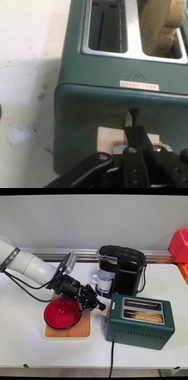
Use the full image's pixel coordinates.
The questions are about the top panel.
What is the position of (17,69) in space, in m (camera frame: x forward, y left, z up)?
(0.428, 0.121, 0.039)

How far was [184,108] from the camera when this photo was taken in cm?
21.5

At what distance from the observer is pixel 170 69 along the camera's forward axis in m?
0.230

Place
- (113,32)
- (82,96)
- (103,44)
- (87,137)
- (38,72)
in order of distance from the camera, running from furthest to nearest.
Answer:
(38,72) > (103,44) > (113,32) > (87,137) > (82,96)

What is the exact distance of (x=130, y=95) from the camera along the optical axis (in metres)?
0.208

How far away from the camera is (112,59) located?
22.9cm

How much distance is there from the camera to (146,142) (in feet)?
0.503

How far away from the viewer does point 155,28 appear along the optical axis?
277 mm

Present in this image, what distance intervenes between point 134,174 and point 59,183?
32mm

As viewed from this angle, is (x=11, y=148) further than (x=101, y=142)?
Yes

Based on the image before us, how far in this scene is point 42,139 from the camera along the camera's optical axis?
0.346 metres

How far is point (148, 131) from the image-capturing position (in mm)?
237

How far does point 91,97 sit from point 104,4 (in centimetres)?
18.3

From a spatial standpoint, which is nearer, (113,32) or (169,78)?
(169,78)

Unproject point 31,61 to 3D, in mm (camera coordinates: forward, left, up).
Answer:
(445, 104, 54)

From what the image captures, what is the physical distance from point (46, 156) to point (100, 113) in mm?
142

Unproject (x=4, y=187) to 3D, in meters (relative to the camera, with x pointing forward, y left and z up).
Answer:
(0.300, 0.099, -0.104)

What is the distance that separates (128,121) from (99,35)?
0.186 metres

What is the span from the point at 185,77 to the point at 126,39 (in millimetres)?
63

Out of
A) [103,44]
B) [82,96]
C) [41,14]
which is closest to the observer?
[82,96]

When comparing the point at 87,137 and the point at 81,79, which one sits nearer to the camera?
the point at 81,79

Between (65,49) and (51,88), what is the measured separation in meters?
0.179

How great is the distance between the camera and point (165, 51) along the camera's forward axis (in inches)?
10.52
